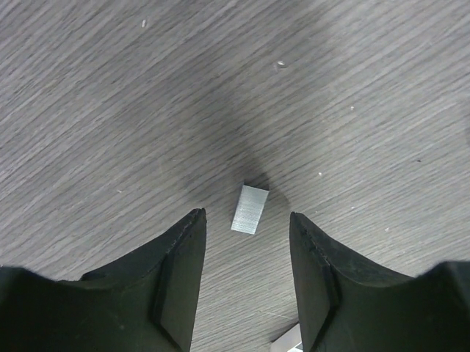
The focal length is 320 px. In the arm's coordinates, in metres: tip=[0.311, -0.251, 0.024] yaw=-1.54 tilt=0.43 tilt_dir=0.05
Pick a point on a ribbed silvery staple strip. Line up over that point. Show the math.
Ribbed silvery staple strip: at (252, 197)
Where the gripper would land: (246, 207)
Error right in the picture ≈ 0.003 m
Error up in the picture ≈ 0.005 m
Picture right, in the arm's axes = (cos(yaw), sin(yaw)) = (cos(-1.54), sin(-1.54)) = (0.031, -1.000)
Picture up, in the arm's axes = (-sin(yaw), cos(yaw)) = (1.000, 0.031)
Move = error right * picture right + error up * picture up = 0.003 * (0.031, -1.000) + 0.005 * (1.000, 0.031) = (0.005, -0.003) m
Target = tip + move = (0.311, -0.251) + (0.005, -0.003) = (0.316, -0.254) m
Length of the move = sqrt(0.005^2 + (-0.003)^2) = 0.006 m
Lined up already (within 0.02 m)? 0.006 < 0.02, so yes
